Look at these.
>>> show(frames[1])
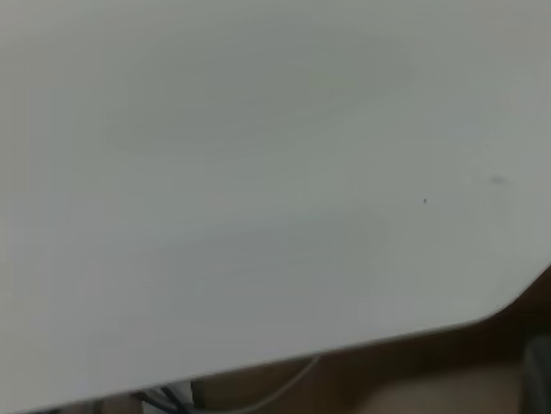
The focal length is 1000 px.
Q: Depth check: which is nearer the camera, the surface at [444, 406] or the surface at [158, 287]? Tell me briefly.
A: The surface at [158, 287], by the look of it.
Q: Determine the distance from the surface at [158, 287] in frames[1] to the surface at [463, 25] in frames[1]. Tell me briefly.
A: My estimate is 19 centimetres.
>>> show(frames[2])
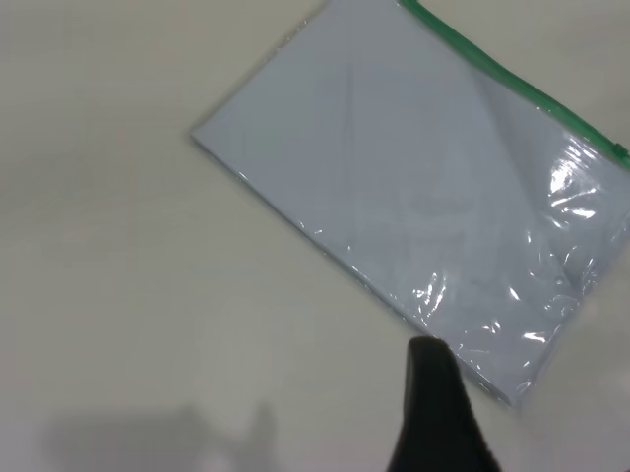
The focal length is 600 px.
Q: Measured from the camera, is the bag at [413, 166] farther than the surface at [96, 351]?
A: Yes.
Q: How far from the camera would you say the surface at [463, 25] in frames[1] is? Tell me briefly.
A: The surface at [463, 25] in frames[1] sits about 47 centimetres away.
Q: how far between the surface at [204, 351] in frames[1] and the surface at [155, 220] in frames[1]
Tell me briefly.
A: Around 6 centimetres.
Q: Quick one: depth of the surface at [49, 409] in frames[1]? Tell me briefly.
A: I'd say 45 centimetres.
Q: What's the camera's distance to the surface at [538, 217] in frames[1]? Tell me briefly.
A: About 44 centimetres.
